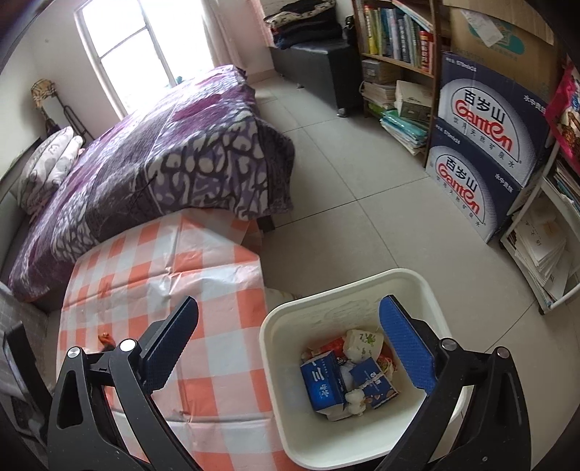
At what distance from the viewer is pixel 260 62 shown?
176.3cm

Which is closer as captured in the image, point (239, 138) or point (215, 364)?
point (215, 364)

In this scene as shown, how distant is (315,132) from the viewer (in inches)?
39.31

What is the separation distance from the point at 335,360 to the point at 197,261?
31.6cm

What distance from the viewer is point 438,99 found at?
0.481 m

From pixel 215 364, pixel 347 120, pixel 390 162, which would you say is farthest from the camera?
pixel 347 120

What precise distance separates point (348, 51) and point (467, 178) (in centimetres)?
75.0

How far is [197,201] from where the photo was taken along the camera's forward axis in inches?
18.57

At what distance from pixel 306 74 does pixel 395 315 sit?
1465 mm

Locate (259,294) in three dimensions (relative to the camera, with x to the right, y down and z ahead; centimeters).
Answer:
(-4.2, 7.9, 30.0)

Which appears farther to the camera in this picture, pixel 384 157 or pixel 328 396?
pixel 384 157

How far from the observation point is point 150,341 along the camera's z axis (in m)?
0.067

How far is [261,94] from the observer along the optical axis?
156.9 cm

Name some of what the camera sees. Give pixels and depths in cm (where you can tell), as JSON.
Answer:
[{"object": "bookshelf", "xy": [395, 36]}, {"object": "white bin", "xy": [276, 348], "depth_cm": 26.9}, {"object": "pale crumpled packet", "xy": [363, 342], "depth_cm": 39.6}]

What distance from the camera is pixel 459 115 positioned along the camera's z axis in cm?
43.0

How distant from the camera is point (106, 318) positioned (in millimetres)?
309

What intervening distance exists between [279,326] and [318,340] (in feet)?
0.590

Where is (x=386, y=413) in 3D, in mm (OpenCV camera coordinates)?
(176, 323, 284)
